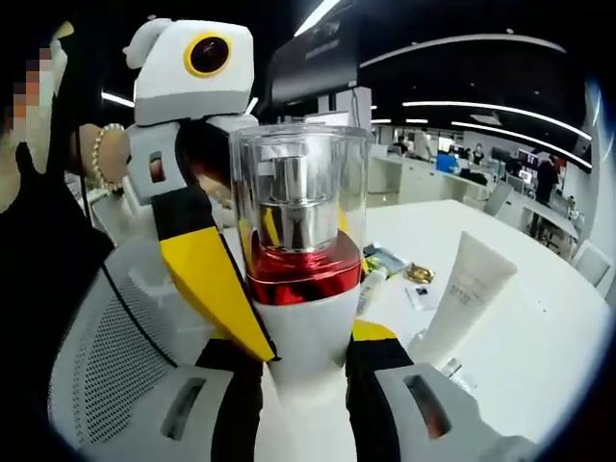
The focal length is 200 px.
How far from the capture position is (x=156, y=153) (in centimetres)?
7.7

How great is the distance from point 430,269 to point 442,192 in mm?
2373

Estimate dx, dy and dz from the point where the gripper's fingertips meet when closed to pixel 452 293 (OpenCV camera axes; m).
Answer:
(0.116, -0.003, 0.009)

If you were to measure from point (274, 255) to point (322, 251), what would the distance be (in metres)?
0.015

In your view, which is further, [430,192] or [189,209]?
[430,192]

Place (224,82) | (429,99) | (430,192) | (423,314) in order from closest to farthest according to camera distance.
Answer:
(224,82) < (423,314) < (430,192) < (429,99)

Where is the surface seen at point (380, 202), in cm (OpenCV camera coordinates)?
(127.7, -50.6, 325.2)

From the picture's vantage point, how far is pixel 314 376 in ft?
0.244

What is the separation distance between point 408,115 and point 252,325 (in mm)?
6037

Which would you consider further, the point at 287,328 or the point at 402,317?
the point at 402,317

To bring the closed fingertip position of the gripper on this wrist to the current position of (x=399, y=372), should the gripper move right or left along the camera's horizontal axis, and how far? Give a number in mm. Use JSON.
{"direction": "right", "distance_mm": 23}

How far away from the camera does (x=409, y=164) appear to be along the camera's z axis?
268.5 centimetres

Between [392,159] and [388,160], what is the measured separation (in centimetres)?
10.4

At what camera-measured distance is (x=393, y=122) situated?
179.50 inches

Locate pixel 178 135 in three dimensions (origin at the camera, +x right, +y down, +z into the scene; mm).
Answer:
(-73, -56, 92)

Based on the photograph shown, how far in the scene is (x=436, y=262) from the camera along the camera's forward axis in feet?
1.359

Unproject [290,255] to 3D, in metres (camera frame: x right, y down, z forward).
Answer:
(-0.004, 0.007, 0.060)

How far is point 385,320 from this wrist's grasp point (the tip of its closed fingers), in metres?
0.208

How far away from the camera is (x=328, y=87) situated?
560 millimetres

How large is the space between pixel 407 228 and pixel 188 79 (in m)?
0.656

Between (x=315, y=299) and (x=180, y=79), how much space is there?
4.89 inches

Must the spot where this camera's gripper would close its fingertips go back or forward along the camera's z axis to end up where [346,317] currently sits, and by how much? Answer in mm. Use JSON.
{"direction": "back", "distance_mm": 57}

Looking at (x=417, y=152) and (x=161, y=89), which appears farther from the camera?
(x=417, y=152)

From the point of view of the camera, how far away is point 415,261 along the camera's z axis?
42.5 centimetres

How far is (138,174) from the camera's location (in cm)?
6.8

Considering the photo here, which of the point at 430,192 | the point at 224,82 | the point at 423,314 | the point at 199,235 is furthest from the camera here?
the point at 430,192

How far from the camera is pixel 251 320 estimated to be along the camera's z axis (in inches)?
2.49
